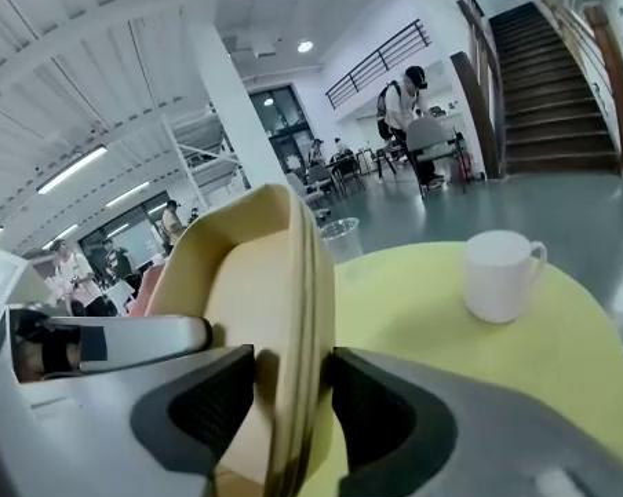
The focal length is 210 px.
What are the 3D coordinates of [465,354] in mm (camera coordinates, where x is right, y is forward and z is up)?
(182, 203, -124)

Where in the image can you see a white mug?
[503,274]

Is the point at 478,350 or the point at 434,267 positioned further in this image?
the point at 434,267

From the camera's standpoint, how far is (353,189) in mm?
4252

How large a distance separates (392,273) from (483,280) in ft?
0.70

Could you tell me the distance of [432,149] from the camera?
1.79 metres

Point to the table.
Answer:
[518,360]

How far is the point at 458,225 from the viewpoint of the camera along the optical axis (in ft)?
4.60

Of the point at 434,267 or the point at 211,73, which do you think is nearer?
the point at 434,267

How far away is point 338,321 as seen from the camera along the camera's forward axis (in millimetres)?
359

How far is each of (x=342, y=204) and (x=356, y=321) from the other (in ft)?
11.09

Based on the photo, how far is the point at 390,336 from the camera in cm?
28.2

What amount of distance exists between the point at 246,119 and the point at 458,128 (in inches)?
86.12

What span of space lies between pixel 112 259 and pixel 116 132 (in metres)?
2.32

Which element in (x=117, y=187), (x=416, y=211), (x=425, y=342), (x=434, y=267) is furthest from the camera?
(x=117, y=187)

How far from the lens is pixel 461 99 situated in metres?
1.56

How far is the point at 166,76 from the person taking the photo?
172.9 cm

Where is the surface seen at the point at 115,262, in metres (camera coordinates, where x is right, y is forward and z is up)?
(-3.662, 2.960, -0.275)

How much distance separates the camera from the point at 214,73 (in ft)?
4.27
